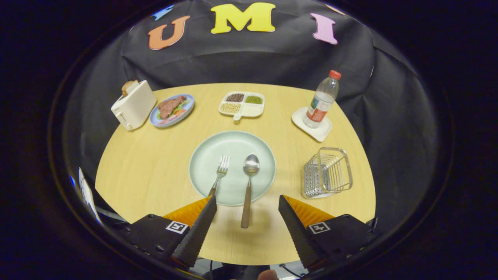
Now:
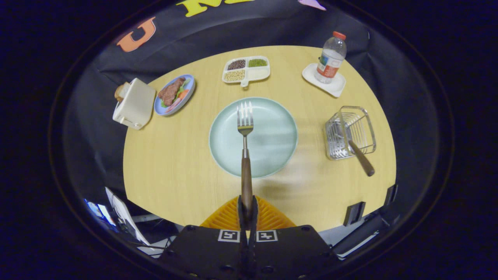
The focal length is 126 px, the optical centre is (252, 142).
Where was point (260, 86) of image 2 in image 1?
[251, 123]
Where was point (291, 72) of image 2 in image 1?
[283, 114]
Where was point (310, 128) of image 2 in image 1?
[289, 168]
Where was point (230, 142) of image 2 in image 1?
[209, 167]
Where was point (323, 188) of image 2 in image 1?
hidden
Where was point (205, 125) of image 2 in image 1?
[190, 146]
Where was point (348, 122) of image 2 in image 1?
[327, 164]
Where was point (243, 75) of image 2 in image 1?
[238, 109]
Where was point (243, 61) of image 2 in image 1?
[242, 96]
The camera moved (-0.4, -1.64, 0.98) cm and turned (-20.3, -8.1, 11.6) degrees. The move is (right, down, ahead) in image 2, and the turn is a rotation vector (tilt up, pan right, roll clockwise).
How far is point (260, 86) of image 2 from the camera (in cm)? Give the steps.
In image 1: (251, 123)
Lens distortion: too large to triangulate
Depth by eye ≈ 33.0 cm
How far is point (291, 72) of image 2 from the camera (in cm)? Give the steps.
In image 1: (283, 114)
Lens distortion: too large to triangulate
Depth by eye ≈ 33.5 cm
